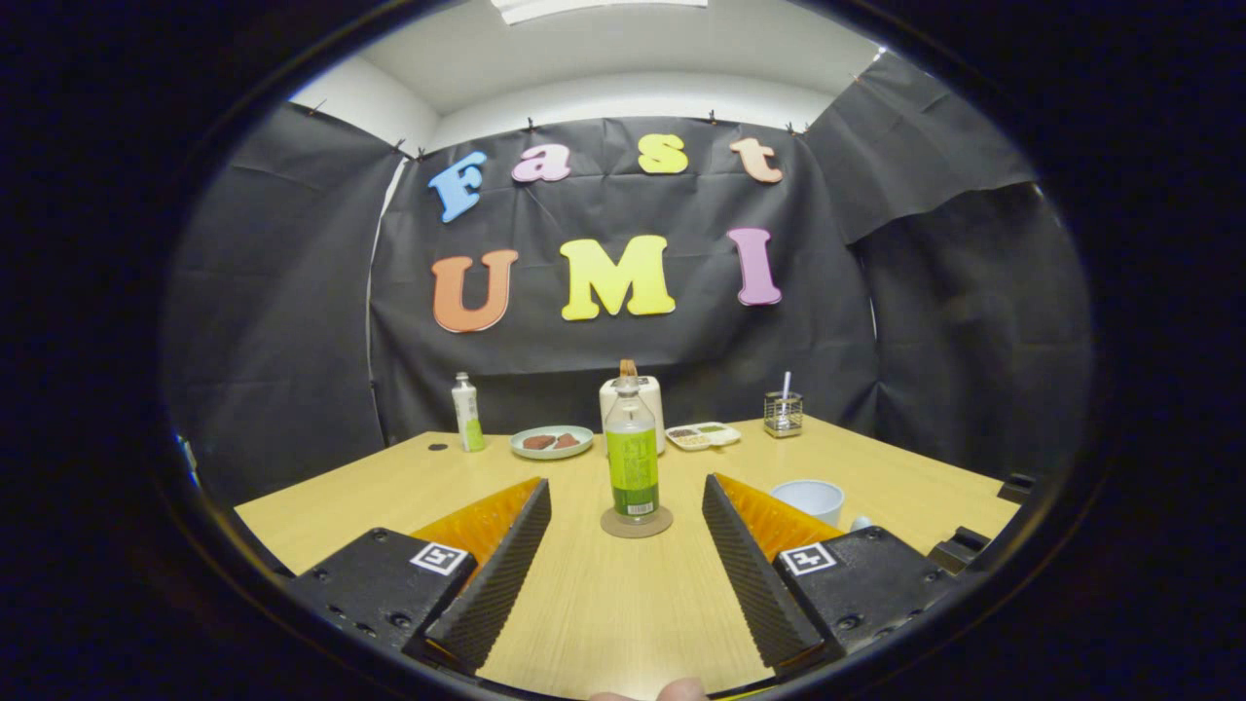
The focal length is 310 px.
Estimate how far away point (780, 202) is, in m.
0.902
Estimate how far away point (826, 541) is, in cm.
6.4
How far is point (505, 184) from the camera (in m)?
0.918
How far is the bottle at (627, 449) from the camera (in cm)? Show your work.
True size ≈ 5.6 cm
Edges: (607, 450), (655, 448)
Size in the image = √((655 - 607)² + (450 - 448)²) = 48 px
Distance = focal length × true size / size in the image = 310 × 5.6 / 48 = 36.2 cm
